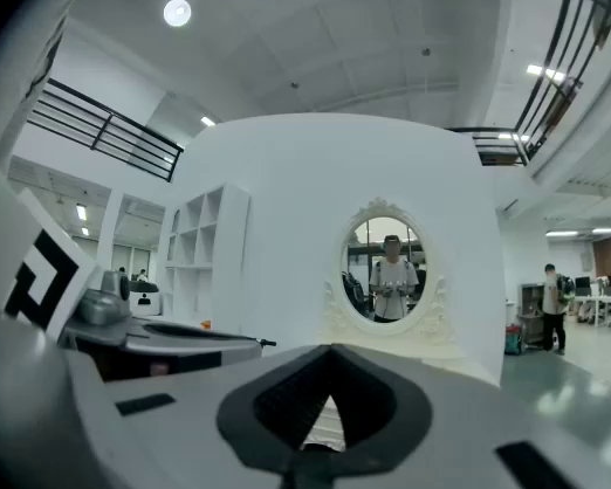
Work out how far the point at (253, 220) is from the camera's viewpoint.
140 cm
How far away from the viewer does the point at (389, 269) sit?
84 cm
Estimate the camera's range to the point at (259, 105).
419 cm
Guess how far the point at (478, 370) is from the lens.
42 cm
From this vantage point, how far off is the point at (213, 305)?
111 cm
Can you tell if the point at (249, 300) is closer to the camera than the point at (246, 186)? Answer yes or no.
Yes
